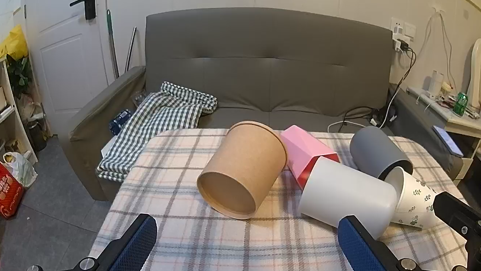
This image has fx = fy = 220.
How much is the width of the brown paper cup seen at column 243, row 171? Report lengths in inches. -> 2.9 in.
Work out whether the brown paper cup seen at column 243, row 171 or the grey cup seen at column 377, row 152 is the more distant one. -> The grey cup.
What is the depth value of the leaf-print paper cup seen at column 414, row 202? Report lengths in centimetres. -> 20.4 cm.
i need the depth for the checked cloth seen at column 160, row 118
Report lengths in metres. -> 0.757 m.
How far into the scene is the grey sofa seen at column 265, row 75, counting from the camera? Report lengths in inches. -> 35.9 in.
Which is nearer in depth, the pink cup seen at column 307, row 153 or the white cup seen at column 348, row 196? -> The white cup.
